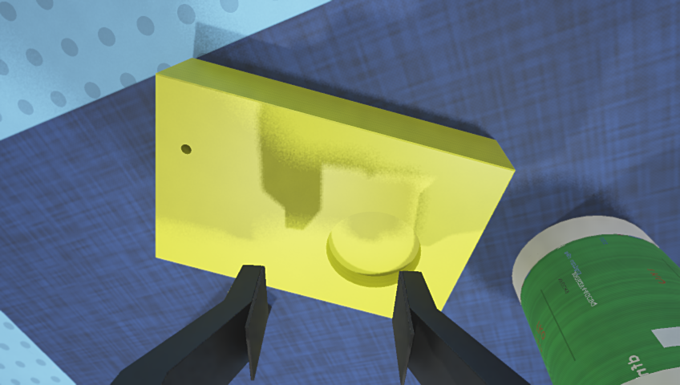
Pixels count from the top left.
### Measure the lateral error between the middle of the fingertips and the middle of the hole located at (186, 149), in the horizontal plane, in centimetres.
7.3 centimetres.

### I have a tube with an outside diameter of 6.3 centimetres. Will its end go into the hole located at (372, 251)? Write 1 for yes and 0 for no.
0

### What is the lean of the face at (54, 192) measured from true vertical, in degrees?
90°.

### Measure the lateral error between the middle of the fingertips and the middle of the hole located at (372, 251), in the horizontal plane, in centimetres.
1.5 centimetres.

